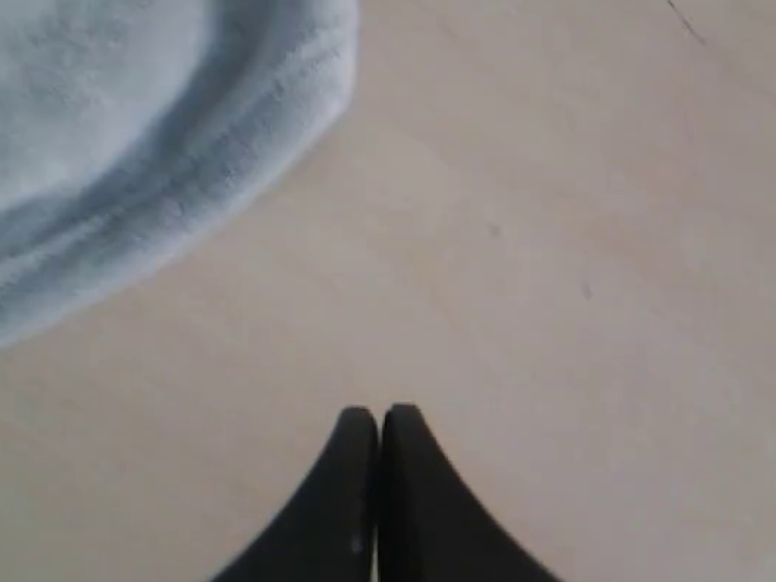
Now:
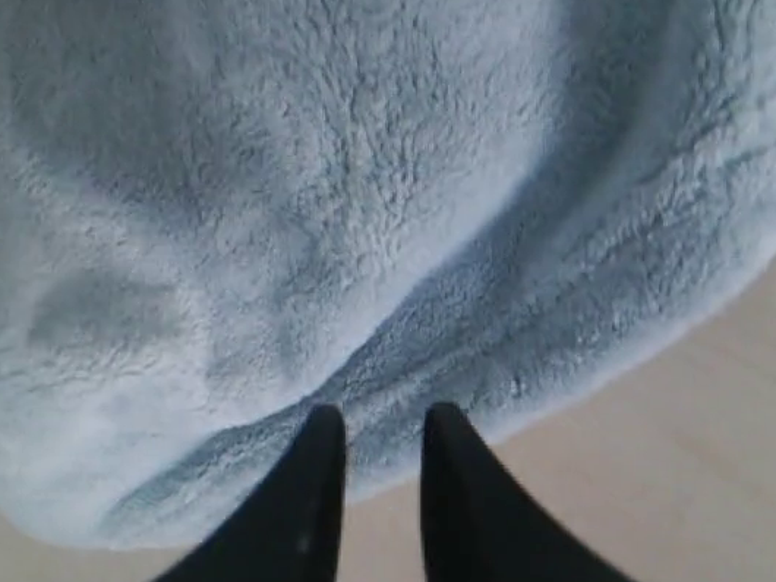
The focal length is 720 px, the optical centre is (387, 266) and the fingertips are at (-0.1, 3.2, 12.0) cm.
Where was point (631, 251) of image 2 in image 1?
[264, 105]
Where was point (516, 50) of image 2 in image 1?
out of view
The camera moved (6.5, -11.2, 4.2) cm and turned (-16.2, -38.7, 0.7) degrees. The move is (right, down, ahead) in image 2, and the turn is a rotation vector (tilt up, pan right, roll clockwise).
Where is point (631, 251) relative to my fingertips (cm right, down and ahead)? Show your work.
Same point in image 1: (264, 105)
Lens distortion: small
Corrected for the turn = (264, 105) rotated by (16.2, 38.7, -0.7) degrees = (804, -180)
Parallax in y = -180 − 251 = -431 px
Pixels from centre = -180 − 266 = -446 px
Depth = (focal length × move down − pixels from centre × move ahead) ÷ parallax = (720 × (-11.2) − (-446) × 4.2) ÷ (-431) = (-8064 − (-1873.2)) ÷ (-431) = -6190.8 ÷ (-431) = 14.4 cm
Right of the camera = (x − centre x) × depth ÷ focal length = (631 − 387) × 14.4 ÷ 720 = 4.9 cm
Down from the camera = (y − centre y) × depth ÷ focal length = (251 − 266) × 14.4 ÷ 720 = -0.3 cm
Offset = (right, down, depth) − fingertips = (4.9, -0.3, 14.4) − (-0.1, 3.2, 12.0) = (5.0, -3.5, 2.4) cm
Between the fingers? no
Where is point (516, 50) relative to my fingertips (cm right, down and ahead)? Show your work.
Same point in image 1: out of view, so can't triangulate
Depth by eye ≈ 15.2 cm
Right of the camera = (x − centre x) × depth ÷ focal length = (516 − 387) × 15.2 ÷ 720 = 2.7 cm
Down from the camera = (y − centre y) × depth ÷ focal length = (50 − 266) × 15.2 ÷ 720 = -4.6 cm
Offset = (right, down, depth) − fingertips = (2.7, -4.6, 15.2) − (-0.1, 3.2, 12.0) = (2.8, -7.8, 3.2) cm
Between the fingers? no
